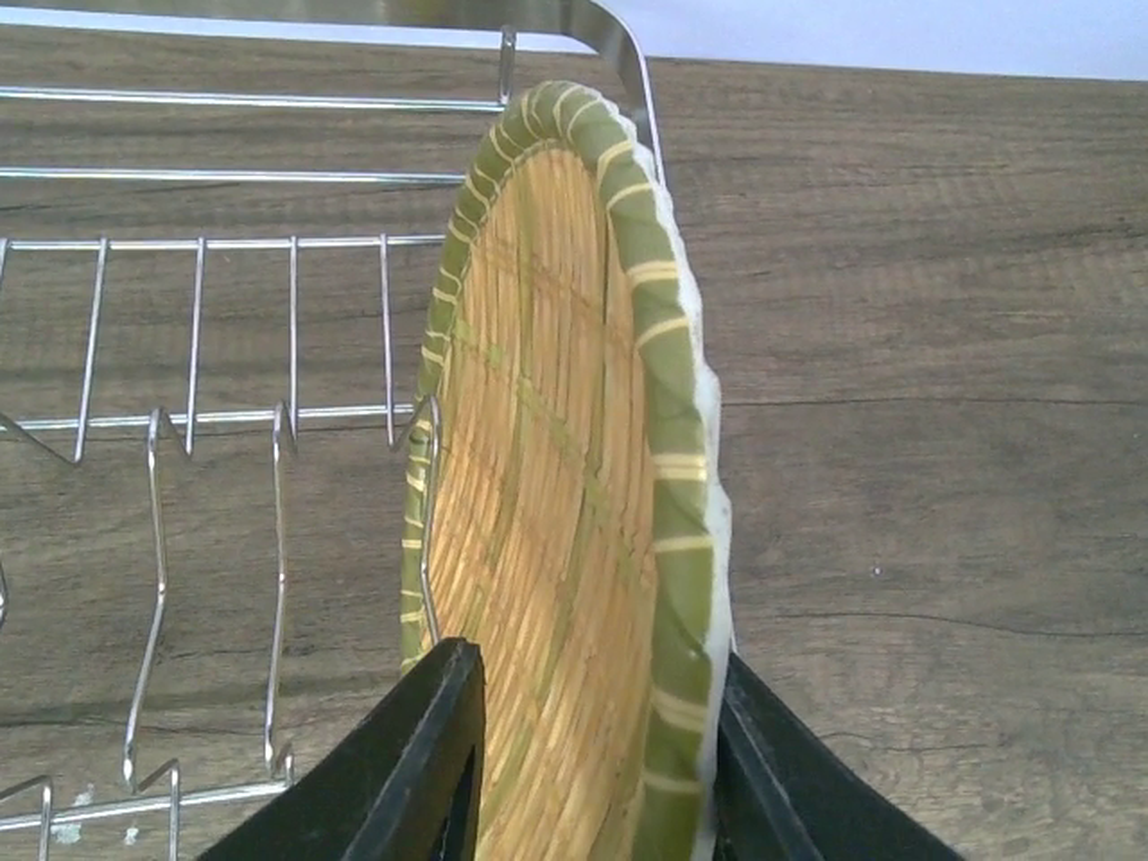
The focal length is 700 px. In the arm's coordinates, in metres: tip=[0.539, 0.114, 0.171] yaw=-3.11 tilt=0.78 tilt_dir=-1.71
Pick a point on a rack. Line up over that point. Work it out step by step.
Rack: at (45, 443)
Spot straight below the gripper: (582, 683)
Offset right in the picture ≈ -0.158 m
Offset up in the picture ≈ 0.072 m
Picture right, in the arm's axes = (cos(yaw), sin(yaw)) = (cos(-3.11), sin(-3.11)) = (-1.000, -0.032)
Picture up, in the arm's axes = (-sin(yaw), cos(yaw)) = (0.032, -1.000)
Move = offset right × picture right + offset up × picture up = -0.158 × (-1.000, -0.032) + 0.072 × (0.032, -1.000) = (0.160, -0.067) m
Target = tip + move = (0.539, 0.114) + (0.160, -0.067) = (0.699, 0.047) m
Distance to move = √(0.160² + (-0.067)²) = 0.173 m
Lined up to begin with (within 0.02 m)? 0.173 ≥ 0.02, so no
